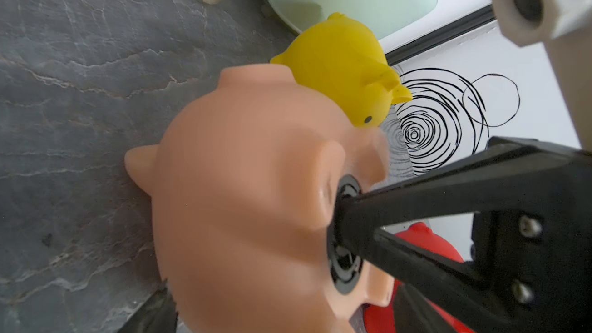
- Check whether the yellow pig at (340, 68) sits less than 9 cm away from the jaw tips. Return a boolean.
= False
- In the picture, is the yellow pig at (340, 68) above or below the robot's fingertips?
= Above
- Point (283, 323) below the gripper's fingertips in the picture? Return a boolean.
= True
